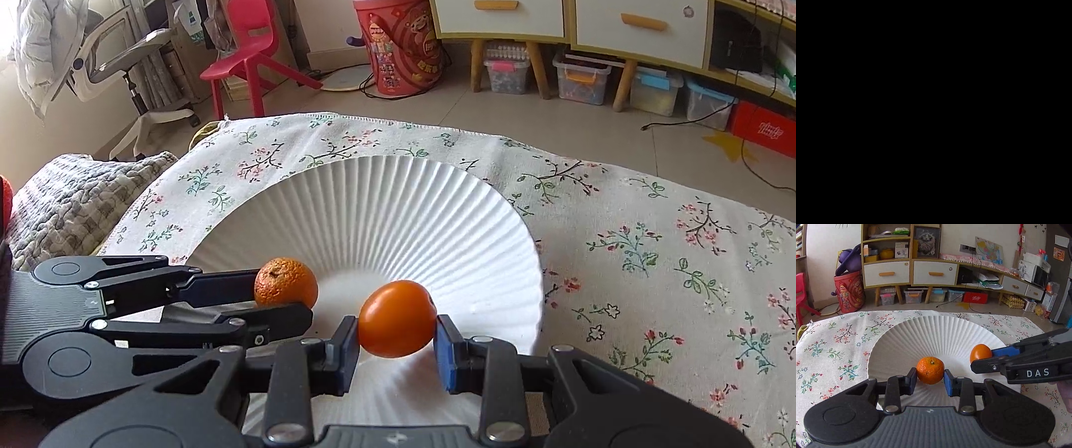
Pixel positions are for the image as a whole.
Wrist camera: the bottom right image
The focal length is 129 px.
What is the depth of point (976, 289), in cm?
117.5
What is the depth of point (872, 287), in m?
0.903
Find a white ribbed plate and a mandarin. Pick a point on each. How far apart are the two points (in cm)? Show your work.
White ribbed plate: pixel (934, 331), depth ~ 23.1 cm
Mandarin: pixel (930, 370), depth ~ 14.6 cm
Gap across the image ~ 5.3 cm
Depth gap = 23.1 - 14.6 = 8.5 cm
Total distance = sqrt(gap across the image**2 + depth gap**2) = sqrt(5.3**2 + 8.5**2) = 10.0 cm
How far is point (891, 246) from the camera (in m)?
0.848
